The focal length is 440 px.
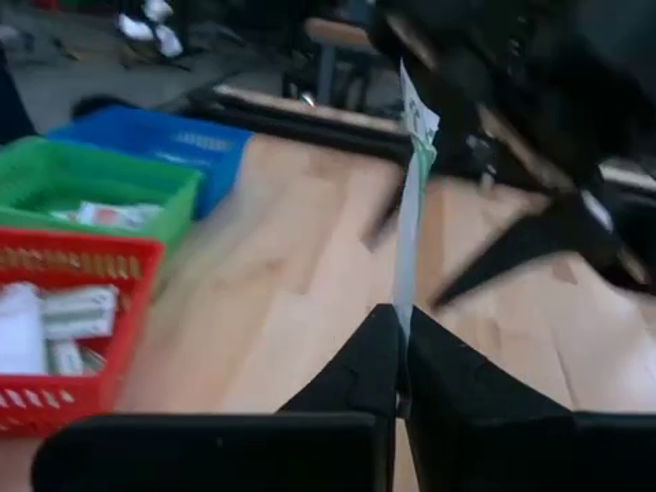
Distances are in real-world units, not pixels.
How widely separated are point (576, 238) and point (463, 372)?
132mm

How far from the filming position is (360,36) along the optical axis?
165.2cm

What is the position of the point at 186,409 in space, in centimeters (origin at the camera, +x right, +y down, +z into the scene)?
(-7.9, 9.1, 25.1)

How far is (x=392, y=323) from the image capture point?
0.302 ft

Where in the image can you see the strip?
[410,205]

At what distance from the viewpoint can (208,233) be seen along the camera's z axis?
1.316 ft

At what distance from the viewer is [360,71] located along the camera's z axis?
2.66 meters

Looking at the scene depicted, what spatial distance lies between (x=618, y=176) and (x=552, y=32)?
1.957 feet

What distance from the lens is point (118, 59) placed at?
3.87 m

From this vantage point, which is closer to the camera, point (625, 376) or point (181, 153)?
point (625, 376)

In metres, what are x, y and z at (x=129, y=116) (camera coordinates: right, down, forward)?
(-0.209, -0.137, 0.481)

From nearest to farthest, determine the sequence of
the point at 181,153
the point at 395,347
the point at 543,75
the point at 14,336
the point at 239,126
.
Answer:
the point at 395,347 < the point at 543,75 < the point at 14,336 < the point at 181,153 < the point at 239,126

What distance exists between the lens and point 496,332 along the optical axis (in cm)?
33.3

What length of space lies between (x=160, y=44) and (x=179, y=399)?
4.07 m

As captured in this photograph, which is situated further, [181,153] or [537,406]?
[181,153]

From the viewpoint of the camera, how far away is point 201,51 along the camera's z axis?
4301mm

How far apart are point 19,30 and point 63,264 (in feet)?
16.11

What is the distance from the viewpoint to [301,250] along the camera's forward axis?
396 millimetres
